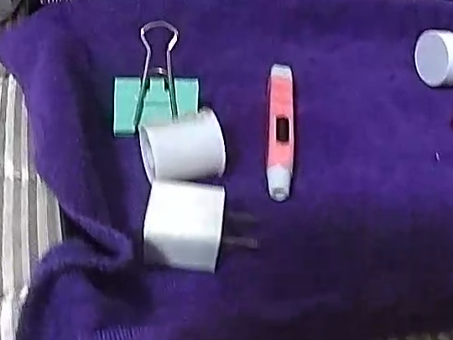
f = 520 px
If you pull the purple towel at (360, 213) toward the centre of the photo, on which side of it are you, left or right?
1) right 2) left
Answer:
2
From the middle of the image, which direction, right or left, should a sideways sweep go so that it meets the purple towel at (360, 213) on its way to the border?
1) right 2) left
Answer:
1
